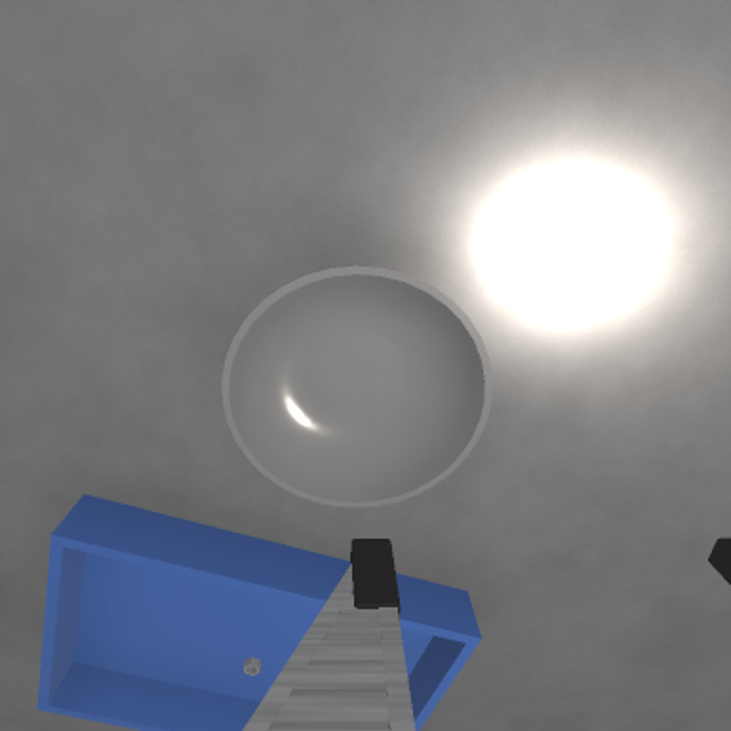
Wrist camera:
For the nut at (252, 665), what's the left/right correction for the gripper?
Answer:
Left: 4.0 inches.
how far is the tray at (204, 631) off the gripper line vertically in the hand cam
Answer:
Down: 7.5 inches.
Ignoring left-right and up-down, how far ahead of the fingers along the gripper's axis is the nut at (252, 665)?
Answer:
4.2 inches.
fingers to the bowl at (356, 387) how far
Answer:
4.7 inches.
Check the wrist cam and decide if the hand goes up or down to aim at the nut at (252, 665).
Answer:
Down.
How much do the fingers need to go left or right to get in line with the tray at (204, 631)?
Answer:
Left: 5.1 inches.
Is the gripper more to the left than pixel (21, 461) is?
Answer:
No.
